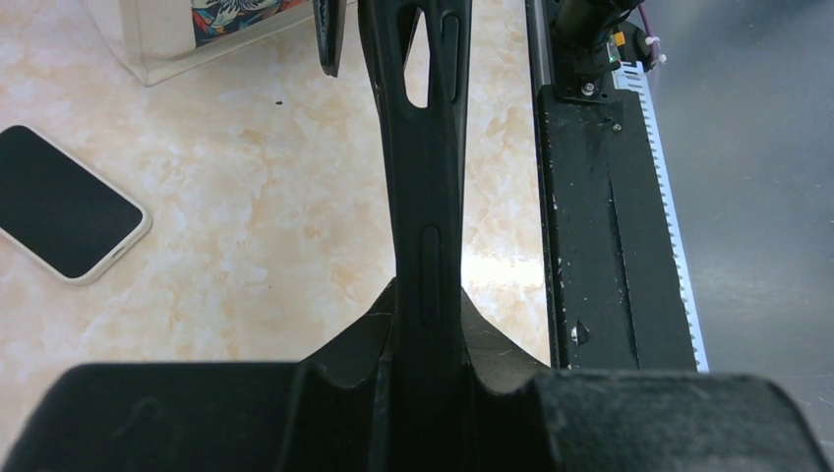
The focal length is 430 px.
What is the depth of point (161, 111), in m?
0.390
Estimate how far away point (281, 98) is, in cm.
41.4
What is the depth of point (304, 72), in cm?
43.0
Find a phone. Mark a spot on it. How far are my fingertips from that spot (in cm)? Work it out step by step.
Where the fingertips would meet: pixel (423, 291), depth ≈ 14.9 cm
Phone: pixel (74, 221), depth ≈ 32.8 cm
Ahead = object depth - fingertip depth = 32.8 - 14.9 = 17.9 cm
Right of the fingertips ≈ -27.3 cm
Down from the fingertips ≈ -3.1 cm
Straight-line distance = √(ahead² + right² + down²) = √(17.9² + (-27.3)² + (-3.1)²) = 32.8 cm
